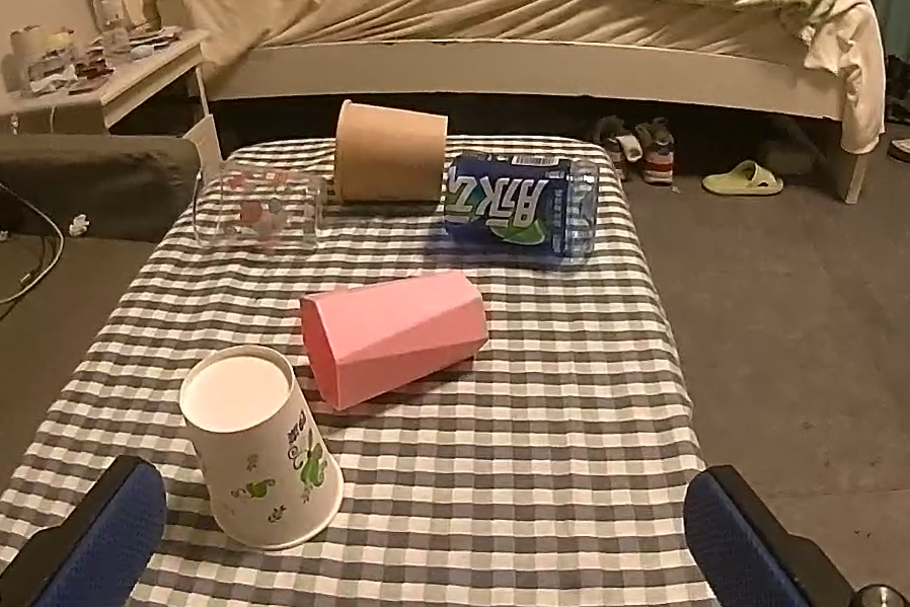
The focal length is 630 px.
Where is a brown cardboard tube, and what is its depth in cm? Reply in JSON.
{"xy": [390, 150], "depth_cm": 49.0}
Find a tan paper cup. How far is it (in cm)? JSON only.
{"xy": [273, 474], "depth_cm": 25.7}
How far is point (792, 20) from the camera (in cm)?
124.5
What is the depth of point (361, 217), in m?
0.524
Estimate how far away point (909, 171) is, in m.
1.690
